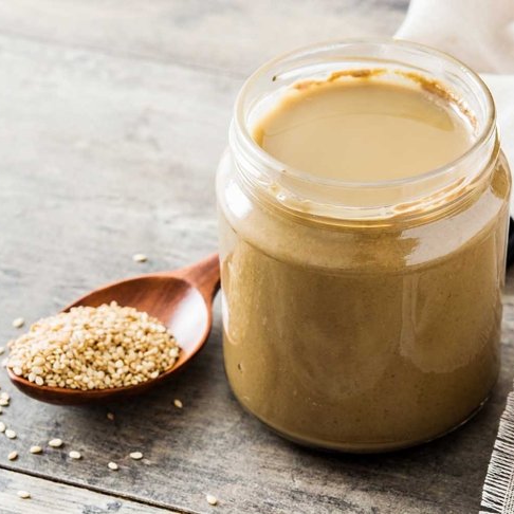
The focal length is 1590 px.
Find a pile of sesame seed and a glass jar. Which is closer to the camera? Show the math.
Pile of sesame seed: at (93, 348), depth ~ 43.9 cm
Glass jar: at (362, 269), depth ~ 38.5 cm
Compare the depths: 38.5 < 43.9
Answer: glass jar
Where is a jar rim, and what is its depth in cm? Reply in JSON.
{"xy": [347, 44], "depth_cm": 42.7}
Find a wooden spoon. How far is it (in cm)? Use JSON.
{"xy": [158, 303], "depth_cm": 46.5}
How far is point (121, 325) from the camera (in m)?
0.445
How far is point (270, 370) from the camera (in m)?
0.417
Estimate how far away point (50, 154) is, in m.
0.533
